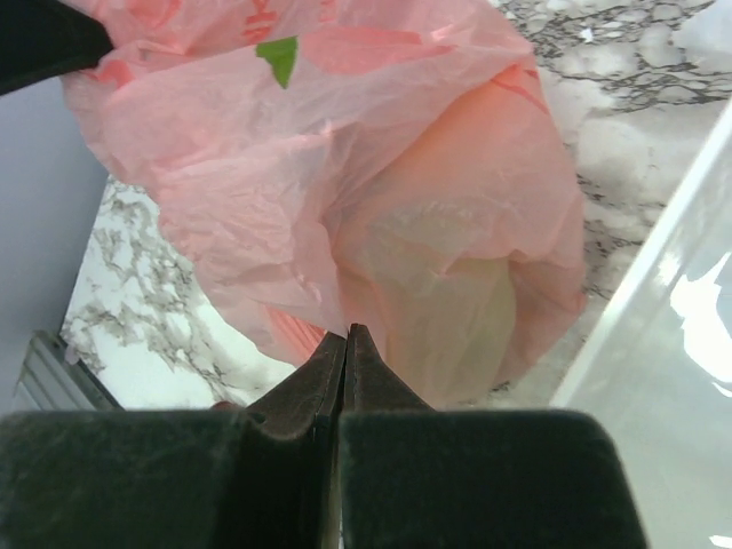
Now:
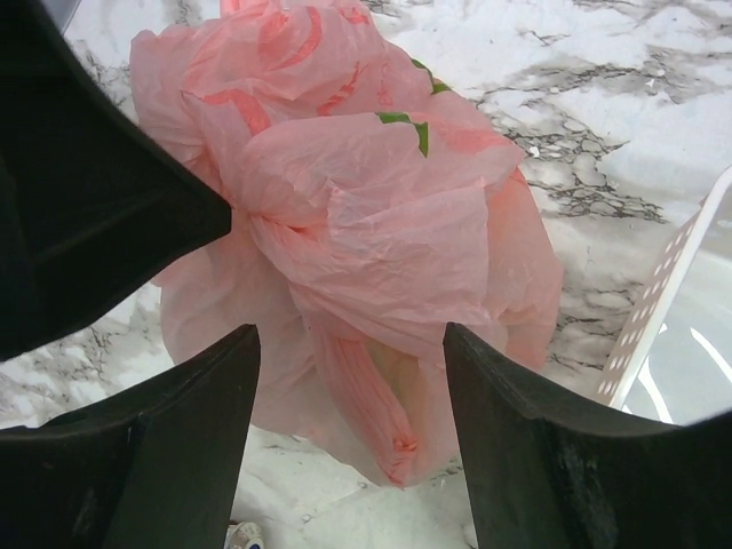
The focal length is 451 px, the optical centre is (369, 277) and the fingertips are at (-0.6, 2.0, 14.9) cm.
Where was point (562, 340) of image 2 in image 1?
[607, 268]
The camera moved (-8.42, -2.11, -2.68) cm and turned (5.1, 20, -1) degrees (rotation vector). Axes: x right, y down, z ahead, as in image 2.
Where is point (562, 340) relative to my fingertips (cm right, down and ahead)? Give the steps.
Match in image 1: (607, 268)
Lens distortion: small
With the camera's turn undone = (607, 268) rotated by (-5.1, -20, 1) degrees = (431, 310)
Shift in x = 431 - 562 = -131 px
Pixels from centre = 431 - 369 = 62 px
Depth = (focal length × move right - pixels from centre × move ahead) / shift = (451 × (-8.42) - 62 × (-2.68)) / (-131) = (-3797.42 - (-166.16)) / (-131) = -3631.26 / (-131) = 27.7 cm
Right of the camera = (x - centre x) × depth / focal length = (562 - 369) × 27.7 / 451 = 11.9 cm
Down from the camera = (y - centre y) × depth / focal length = (340 - 277) × 27.7 / 451 = 3.9 cm
Offset = (right, down, depth) - fingertips = (11.9, 3.9, 27.7) - (-0.6, 2.0, 14.9) = (12.5, 1.9, 12.8) cm
Between the fingers? no
